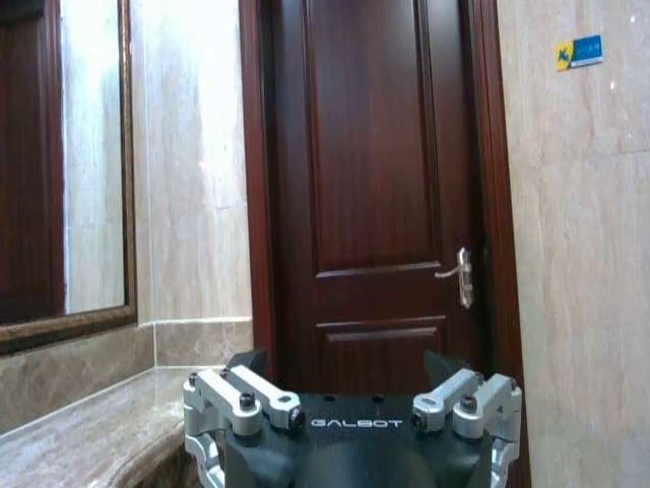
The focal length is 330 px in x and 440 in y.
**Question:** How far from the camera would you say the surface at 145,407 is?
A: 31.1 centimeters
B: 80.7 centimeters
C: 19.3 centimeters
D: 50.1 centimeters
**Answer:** B: 80.7 centimeters

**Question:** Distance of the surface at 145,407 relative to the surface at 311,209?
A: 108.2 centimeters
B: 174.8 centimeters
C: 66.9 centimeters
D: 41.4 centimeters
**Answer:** C: 66.9 centimeters

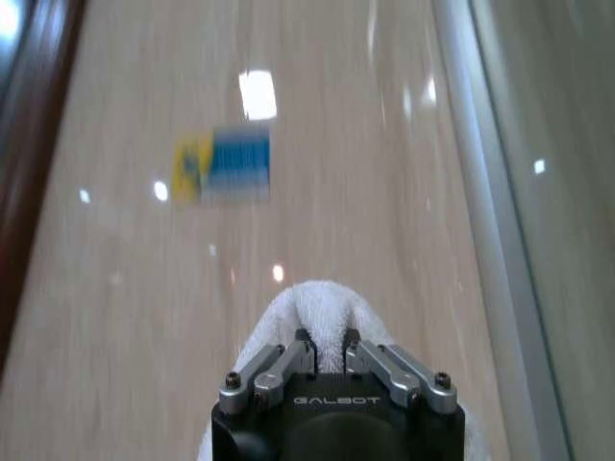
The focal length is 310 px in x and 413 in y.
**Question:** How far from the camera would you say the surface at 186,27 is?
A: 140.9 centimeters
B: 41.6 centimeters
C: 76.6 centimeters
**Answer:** B: 41.6 centimeters

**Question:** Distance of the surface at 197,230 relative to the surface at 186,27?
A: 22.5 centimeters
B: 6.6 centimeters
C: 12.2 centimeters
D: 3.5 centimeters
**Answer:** A: 22.5 centimeters

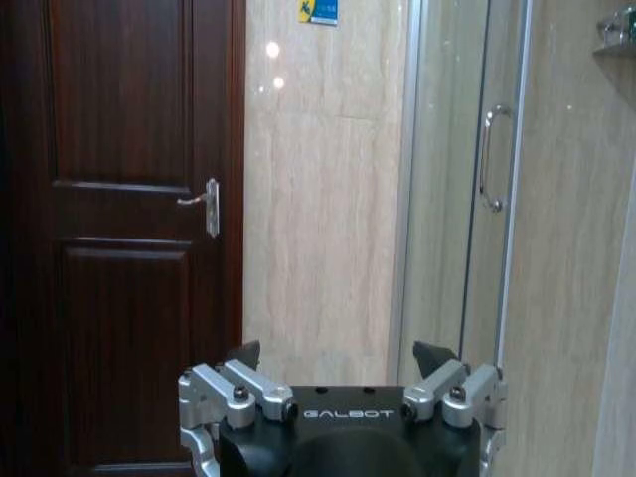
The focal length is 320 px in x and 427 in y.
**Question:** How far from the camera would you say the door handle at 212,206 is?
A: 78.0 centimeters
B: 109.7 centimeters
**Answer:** B: 109.7 centimeters

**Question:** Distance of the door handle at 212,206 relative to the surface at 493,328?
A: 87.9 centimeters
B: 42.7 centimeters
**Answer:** A: 87.9 centimeters

